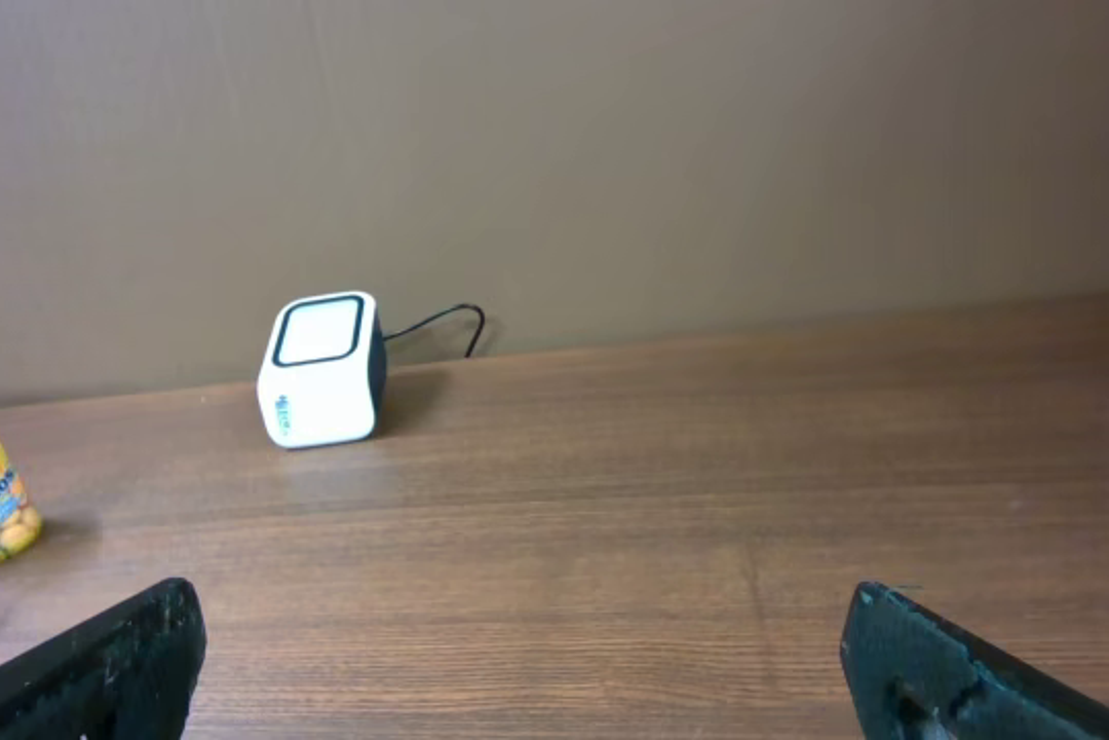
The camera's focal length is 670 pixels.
To push the white barcode scanner off the nearer of the photo's left and right edges, which side of it do I poke, left or right? -> right
Suppose the white barcode scanner gets flicked horizontally so it crosses the whole picture before leaving. Does it go left or right? -> right
